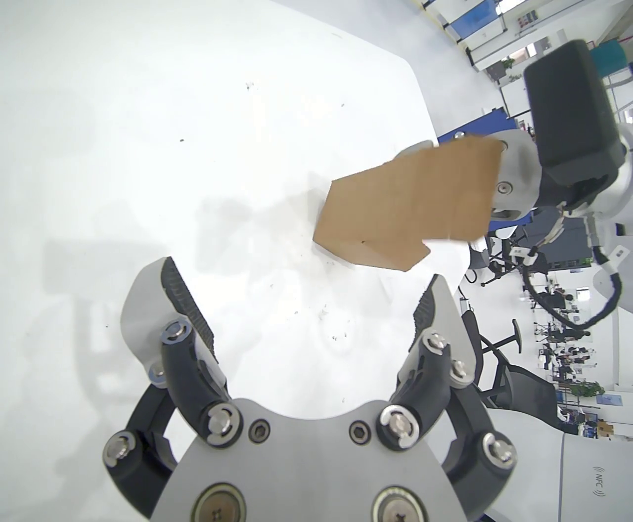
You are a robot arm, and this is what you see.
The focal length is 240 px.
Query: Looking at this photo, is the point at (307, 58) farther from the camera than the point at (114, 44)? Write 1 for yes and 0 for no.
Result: 1
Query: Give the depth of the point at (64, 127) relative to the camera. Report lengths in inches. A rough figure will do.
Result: 6 inches
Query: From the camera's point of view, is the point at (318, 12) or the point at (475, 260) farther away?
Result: the point at (475, 260)
